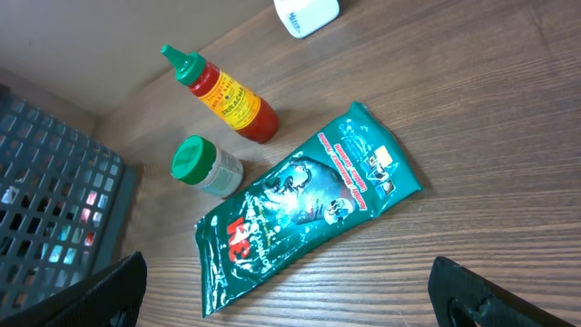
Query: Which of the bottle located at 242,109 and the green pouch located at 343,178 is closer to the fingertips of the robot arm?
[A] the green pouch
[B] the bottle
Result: [A]
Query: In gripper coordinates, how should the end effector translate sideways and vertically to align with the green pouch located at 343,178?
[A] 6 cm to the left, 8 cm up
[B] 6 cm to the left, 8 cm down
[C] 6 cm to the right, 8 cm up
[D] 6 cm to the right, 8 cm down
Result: [D]
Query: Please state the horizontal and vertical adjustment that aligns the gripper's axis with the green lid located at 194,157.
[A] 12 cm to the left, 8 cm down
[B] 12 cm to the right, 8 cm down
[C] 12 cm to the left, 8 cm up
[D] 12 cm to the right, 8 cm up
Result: [A]
